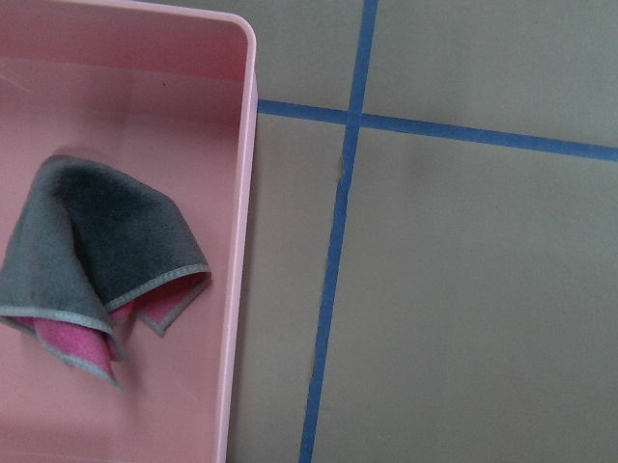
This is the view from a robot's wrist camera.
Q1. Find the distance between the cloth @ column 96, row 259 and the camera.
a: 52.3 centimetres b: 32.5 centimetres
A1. b

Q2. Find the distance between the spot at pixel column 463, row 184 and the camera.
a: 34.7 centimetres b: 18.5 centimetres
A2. a

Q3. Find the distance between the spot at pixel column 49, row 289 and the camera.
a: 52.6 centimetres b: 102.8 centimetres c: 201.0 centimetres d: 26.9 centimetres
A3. d

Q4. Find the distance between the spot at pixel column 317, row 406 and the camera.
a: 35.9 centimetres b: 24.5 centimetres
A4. a

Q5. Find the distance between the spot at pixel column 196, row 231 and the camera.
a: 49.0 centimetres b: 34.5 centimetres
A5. b

